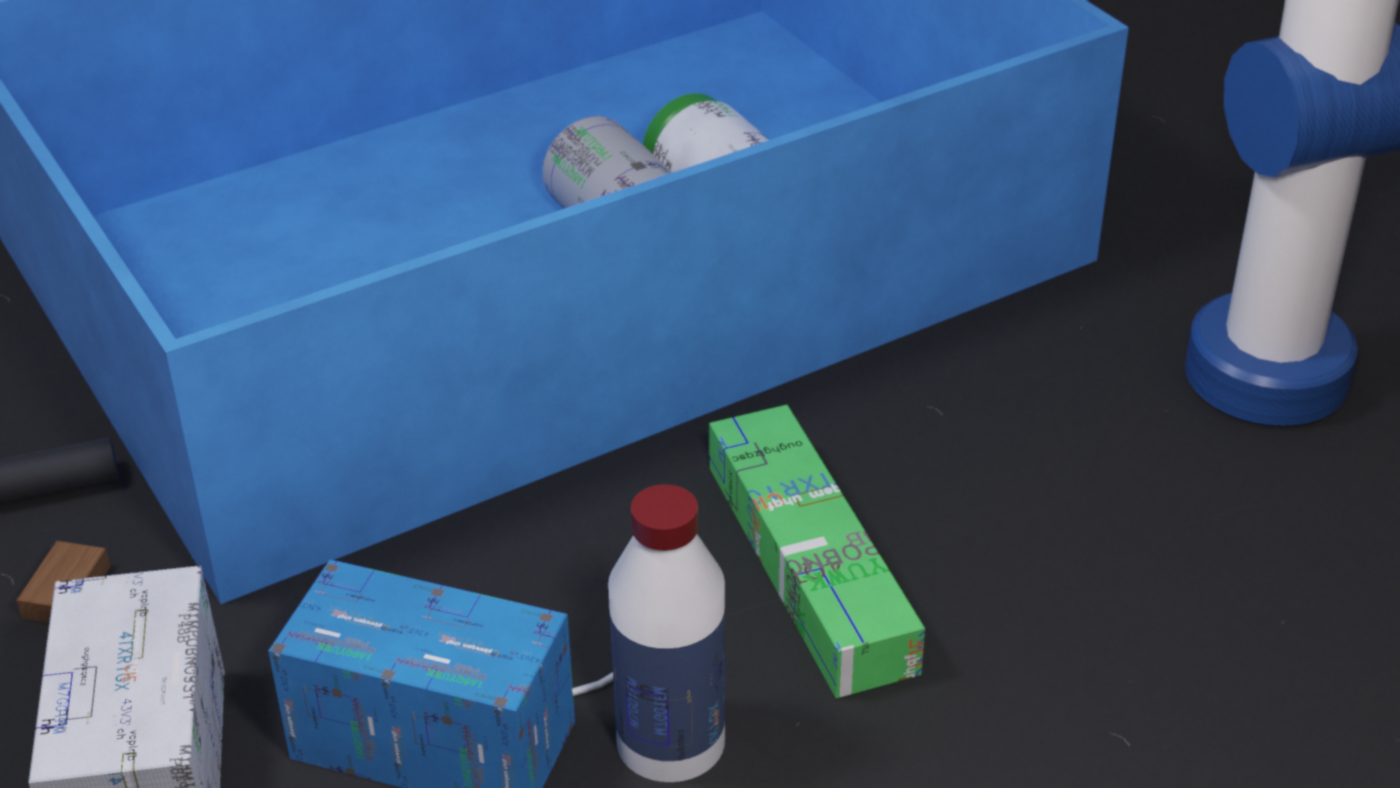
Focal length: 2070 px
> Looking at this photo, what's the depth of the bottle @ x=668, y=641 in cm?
Close to 94.4 cm.
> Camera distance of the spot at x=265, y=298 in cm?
131.3 cm, roughly.
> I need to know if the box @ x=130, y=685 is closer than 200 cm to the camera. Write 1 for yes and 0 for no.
1
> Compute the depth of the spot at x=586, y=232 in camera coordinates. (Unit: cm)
It's roughly 109.7 cm from the lens.
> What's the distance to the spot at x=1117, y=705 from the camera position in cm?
Roughly 104.2 cm from the viewpoint.
